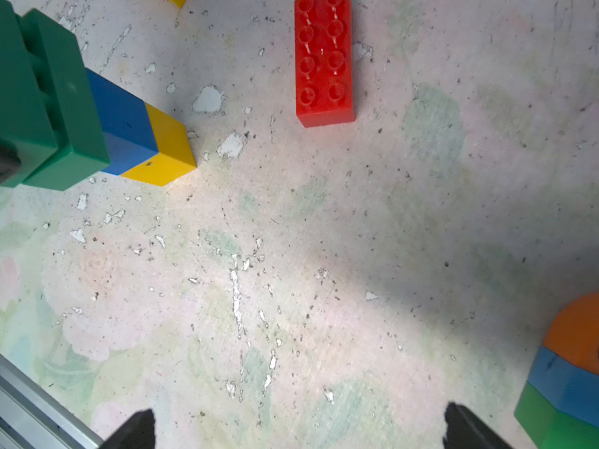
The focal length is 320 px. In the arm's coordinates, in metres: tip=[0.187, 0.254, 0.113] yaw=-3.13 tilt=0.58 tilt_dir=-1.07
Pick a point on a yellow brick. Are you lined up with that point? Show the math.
Yellow brick: at (160, 170)
Spot straight below the gripper: (344, 337)
Error right in the picture ~ -0.115 m
Error up in the picture ~ 0.095 m
Picture right, in the arm's axes = (cos(yaw), sin(yaw)) = (cos(-3.13), sin(-3.13)) = (-1.000, -0.012)
Picture up, in the arm's axes = (-sin(yaw), cos(yaw)) = (0.012, -1.000)
Move = error right * picture right + error up * picture up = -0.115 * (-1.000, -0.012) + 0.095 * (0.012, -1.000) = (0.116, -0.094) m
Target = tip + move = (0.187, 0.254) + (0.116, -0.094) = (0.303, 0.160) m
Length of the move = sqrt(0.116**2 + (-0.094)**2) = 0.149 m
Lined up (within 0.02 m)? 0.149 >= 0.02, so no
